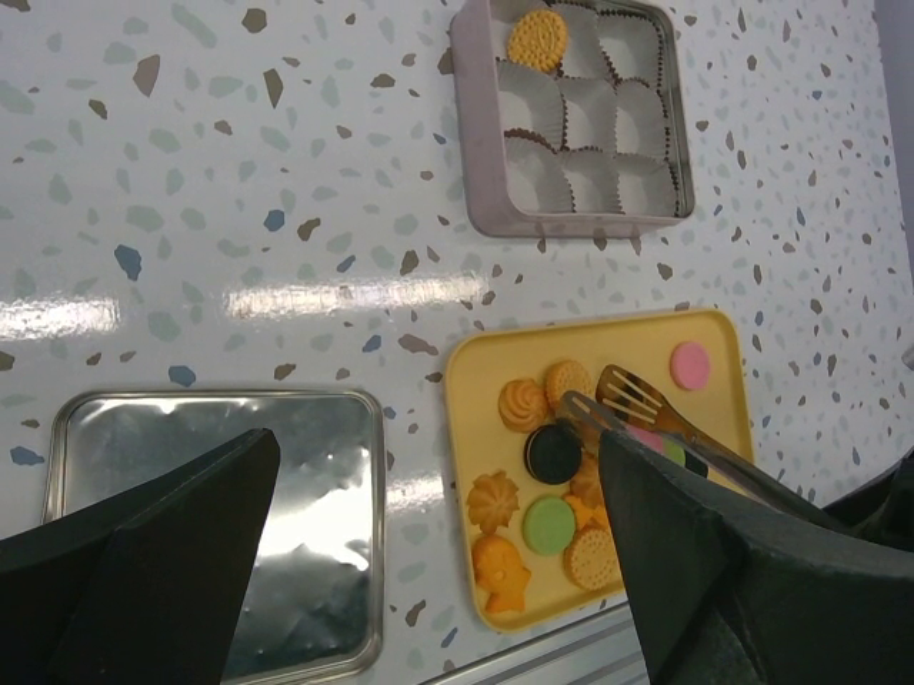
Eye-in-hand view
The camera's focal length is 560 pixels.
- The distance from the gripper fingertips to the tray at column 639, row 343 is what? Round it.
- Around 0.37 meters, I'd say.
